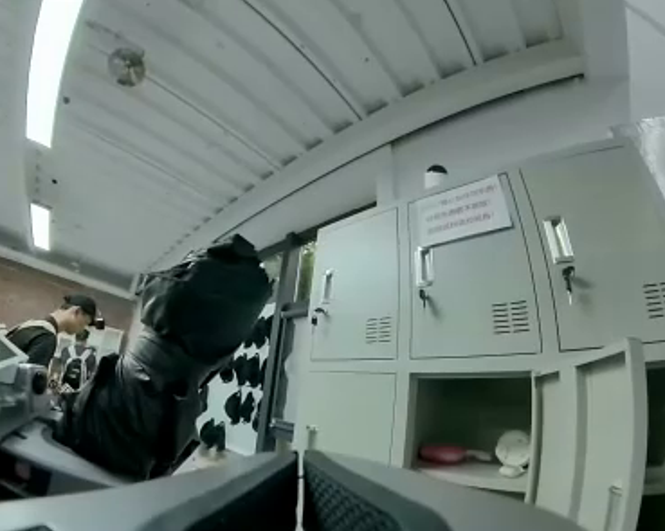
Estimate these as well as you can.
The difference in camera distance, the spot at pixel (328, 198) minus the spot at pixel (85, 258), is -141 cm.
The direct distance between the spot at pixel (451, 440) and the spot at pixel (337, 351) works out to 46 cm.
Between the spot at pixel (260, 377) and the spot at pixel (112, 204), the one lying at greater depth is the spot at pixel (112, 204).
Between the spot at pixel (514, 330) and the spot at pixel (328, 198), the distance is 167 cm.
